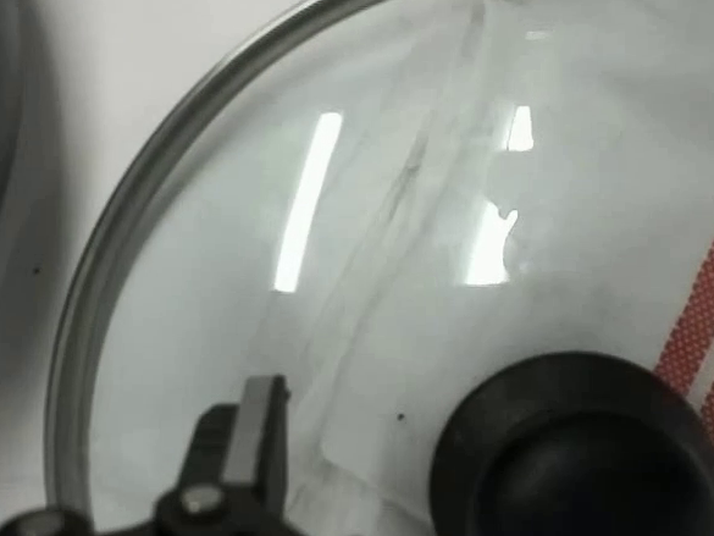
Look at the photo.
Query: Compared with pixel column 338, row 373, is the black knob at column 590, row 503 farther from the camera? (Y/N)
Result: N
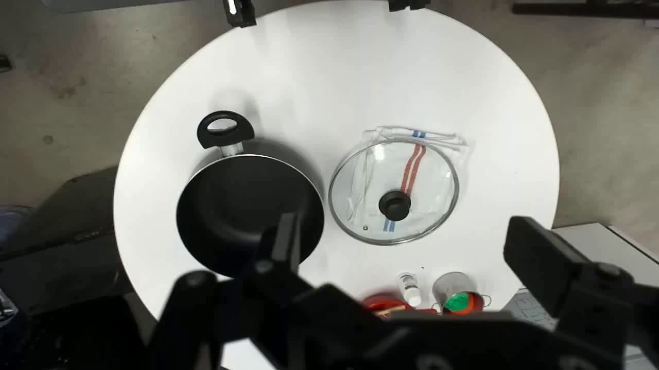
Query: Compared with the pot at column 242, row 195, is pixel column 417, row 338 farther from the camera? (Y/N)
Result: N
